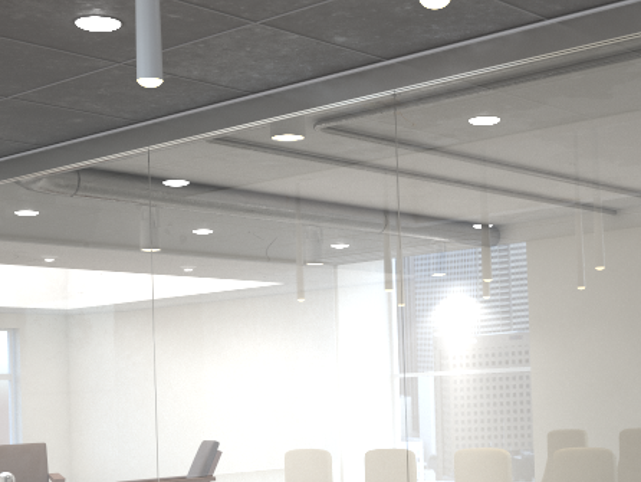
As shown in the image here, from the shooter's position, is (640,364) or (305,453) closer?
(640,364)

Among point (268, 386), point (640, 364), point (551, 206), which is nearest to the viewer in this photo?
point (640, 364)

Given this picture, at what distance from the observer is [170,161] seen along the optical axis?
7.95 m

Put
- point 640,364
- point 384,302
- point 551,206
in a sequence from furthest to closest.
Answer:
point 384,302 → point 551,206 → point 640,364

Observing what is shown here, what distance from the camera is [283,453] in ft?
23.3

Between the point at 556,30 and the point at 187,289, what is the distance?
114 inches

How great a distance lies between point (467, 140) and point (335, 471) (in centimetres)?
191

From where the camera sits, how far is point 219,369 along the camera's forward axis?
753 cm

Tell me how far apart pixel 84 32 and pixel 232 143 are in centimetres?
155

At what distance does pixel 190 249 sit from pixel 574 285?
107 inches

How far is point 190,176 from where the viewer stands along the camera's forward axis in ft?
25.6

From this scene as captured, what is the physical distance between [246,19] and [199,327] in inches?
90.0

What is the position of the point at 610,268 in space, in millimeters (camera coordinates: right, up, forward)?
(1320, -120, 5740)

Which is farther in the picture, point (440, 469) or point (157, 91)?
point (157, 91)

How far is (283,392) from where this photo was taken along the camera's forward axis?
715cm

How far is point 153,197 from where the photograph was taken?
8041 mm

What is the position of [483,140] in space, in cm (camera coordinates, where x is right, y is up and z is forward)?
(80, 50, 630)

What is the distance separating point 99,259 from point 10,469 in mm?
1709

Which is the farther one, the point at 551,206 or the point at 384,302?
the point at 384,302

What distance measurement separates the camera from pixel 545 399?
5926 millimetres

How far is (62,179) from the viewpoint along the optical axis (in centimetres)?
870

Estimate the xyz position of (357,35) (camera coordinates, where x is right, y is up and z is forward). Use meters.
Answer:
(0.18, 0.98, 6.27)

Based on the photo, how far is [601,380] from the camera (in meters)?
5.72
